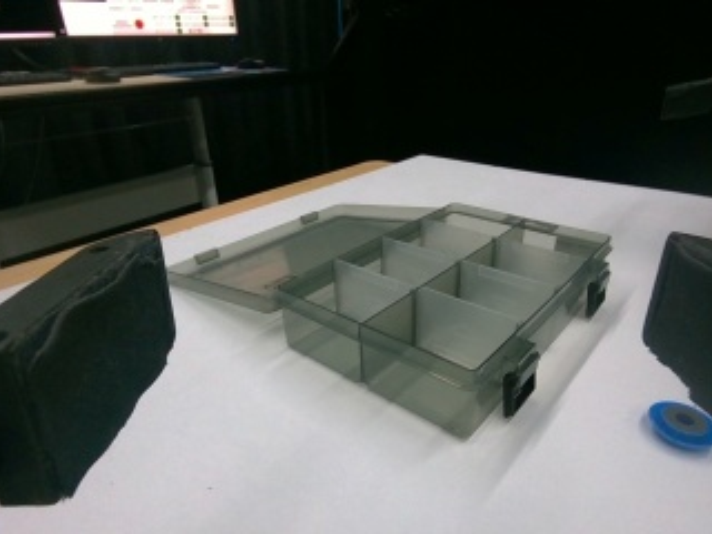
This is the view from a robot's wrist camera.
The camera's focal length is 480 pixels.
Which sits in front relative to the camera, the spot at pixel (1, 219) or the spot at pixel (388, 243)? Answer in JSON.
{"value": "spot at pixel (388, 243)"}

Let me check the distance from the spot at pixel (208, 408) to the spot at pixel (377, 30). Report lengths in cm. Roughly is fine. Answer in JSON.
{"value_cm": 134}

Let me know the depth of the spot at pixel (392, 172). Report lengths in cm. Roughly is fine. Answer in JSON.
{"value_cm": 68}

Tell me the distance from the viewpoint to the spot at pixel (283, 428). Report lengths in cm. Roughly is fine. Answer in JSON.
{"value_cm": 24}

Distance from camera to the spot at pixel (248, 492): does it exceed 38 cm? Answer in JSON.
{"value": false}

